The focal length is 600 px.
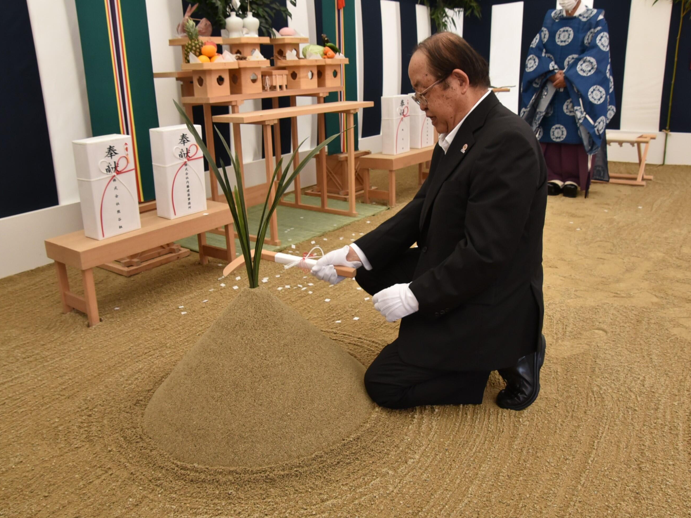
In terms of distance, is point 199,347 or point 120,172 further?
point 120,172

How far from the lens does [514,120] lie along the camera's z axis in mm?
1578

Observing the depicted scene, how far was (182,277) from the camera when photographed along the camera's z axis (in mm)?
2855

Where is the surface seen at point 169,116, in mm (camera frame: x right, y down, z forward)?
(-1039, -845, 3534)

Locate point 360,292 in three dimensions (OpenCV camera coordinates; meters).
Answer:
(0.06, 0.15, 2.63)

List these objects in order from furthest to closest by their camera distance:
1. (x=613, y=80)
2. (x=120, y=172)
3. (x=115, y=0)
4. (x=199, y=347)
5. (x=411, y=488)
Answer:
(x=613, y=80), (x=115, y=0), (x=120, y=172), (x=199, y=347), (x=411, y=488)

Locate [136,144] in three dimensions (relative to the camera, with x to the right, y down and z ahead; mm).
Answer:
(-1164, -635, 3318)

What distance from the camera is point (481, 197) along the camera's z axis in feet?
5.02

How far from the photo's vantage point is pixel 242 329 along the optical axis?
1628mm

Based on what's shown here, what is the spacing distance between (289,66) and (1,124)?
1.63 m

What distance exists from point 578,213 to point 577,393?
2252 mm

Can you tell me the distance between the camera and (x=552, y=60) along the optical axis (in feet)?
13.7

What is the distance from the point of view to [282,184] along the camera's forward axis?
6.26 feet

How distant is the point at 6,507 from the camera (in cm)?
138

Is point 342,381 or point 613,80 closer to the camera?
point 342,381

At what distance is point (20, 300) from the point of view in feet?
8.51

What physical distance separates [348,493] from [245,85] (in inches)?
96.6

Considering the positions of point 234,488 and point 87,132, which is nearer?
point 234,488

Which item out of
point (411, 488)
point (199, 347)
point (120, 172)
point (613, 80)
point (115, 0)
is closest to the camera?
point (411, 488)

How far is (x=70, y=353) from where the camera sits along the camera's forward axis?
2130mm

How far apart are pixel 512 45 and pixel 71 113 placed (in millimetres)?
4193

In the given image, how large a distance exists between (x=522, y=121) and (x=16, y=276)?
2457 millimetres

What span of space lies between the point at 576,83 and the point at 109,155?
3089 millimetres
